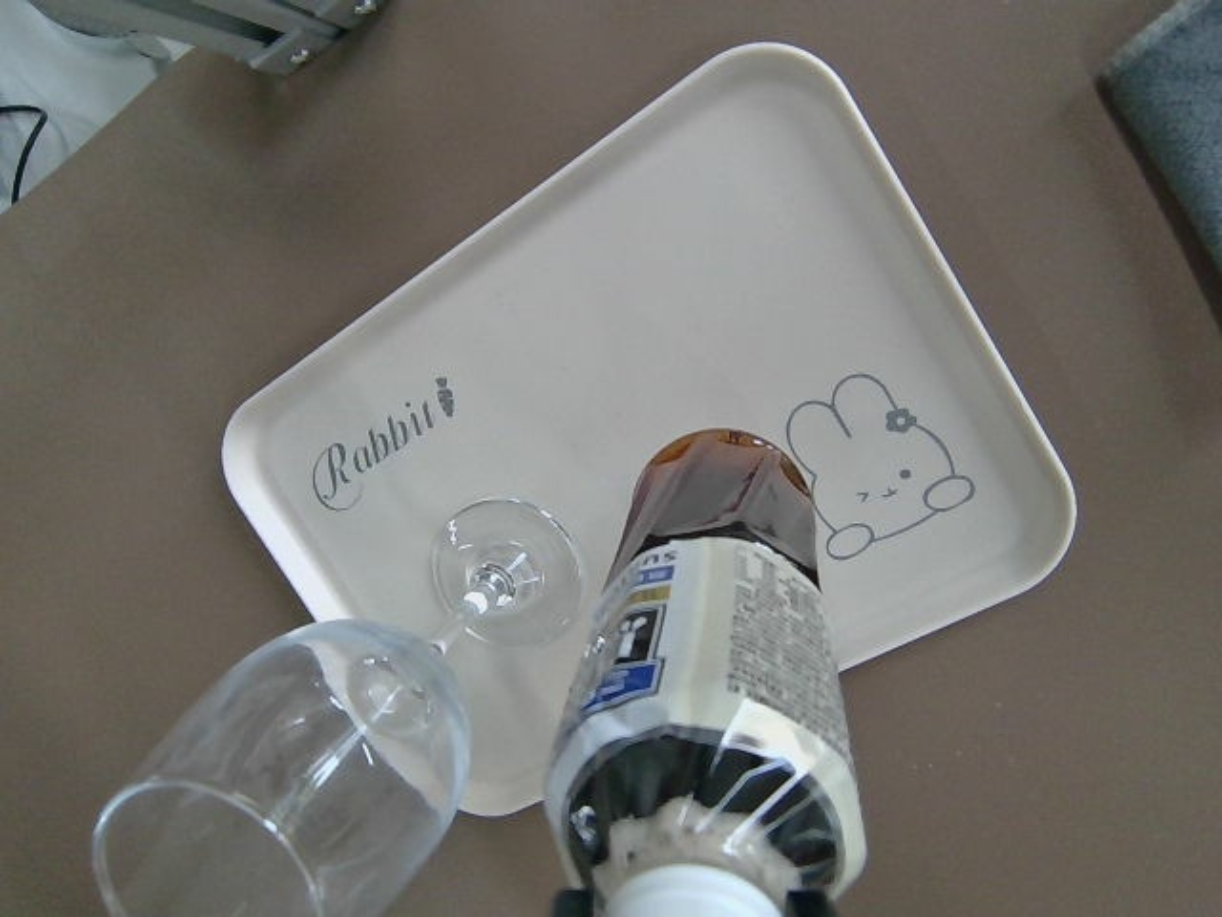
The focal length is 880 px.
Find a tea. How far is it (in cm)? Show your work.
Location: (713, 631)
Endpoints: (577, 673), (837, 673)
Size in pixels = 837 - 577 = 260 px
Actual size: about 4.8 cm
Depth = focal length * actual size / size in pixels = 880 * 4.8 / 260 = 16.2 cm
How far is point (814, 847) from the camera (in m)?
0.141
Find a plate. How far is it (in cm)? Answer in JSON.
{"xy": [764, 249], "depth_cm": 32.9}
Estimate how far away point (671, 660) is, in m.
0.154
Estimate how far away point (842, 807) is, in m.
0.143
